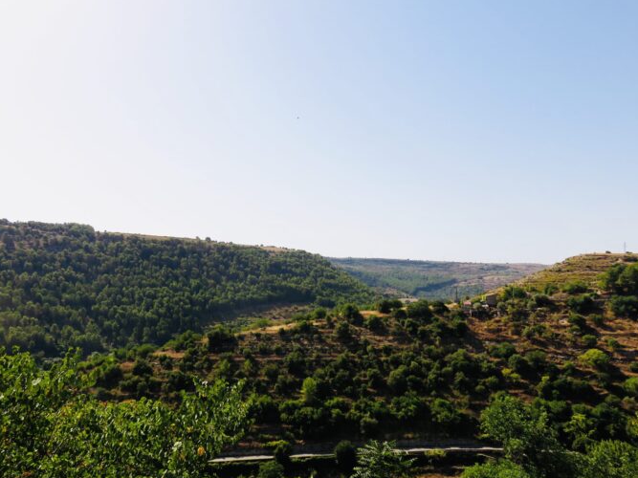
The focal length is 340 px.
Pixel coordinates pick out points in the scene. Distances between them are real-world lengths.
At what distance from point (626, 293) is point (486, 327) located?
101 ft

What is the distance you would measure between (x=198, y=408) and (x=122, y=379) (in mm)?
48892

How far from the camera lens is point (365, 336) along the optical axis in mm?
64144

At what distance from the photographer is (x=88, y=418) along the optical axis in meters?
12.6

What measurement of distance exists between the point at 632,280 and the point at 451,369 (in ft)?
161

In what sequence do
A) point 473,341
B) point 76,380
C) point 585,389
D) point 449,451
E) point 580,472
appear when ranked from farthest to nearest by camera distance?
point 473,341
point 585,389
point 449,451
point 580,472
point 76,380

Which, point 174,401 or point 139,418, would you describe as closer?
point 139,418

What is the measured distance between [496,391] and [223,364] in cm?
4069

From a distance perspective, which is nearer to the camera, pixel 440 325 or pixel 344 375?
pixel 344 375

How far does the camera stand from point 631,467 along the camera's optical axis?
26.9m

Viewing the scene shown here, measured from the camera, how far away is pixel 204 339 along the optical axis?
64.3 meters

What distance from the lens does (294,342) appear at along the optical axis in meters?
62.3

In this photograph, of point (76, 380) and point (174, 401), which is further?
point (174, 401)

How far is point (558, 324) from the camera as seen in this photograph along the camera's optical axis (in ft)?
212

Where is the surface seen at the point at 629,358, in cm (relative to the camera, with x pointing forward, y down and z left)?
(5351, 1865, -4777)

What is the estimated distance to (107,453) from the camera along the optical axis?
11.4m

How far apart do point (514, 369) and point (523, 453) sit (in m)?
25.8

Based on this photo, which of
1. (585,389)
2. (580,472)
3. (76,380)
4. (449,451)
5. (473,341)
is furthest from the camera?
(473,341)

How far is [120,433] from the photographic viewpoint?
38.5 feet

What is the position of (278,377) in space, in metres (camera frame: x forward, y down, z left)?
(51.31, 20.90, 6.05)

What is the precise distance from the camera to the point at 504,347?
188ft

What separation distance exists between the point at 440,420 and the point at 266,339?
32208mm

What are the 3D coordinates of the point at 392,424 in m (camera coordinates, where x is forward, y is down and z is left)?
(43.85, 23.87, -9.36)
